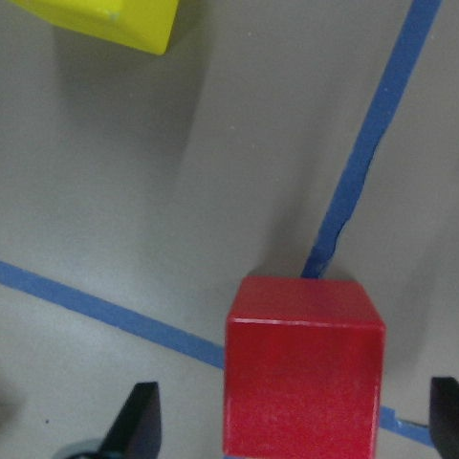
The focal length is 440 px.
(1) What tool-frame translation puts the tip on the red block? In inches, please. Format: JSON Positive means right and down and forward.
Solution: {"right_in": 0, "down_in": -1, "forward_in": -1}
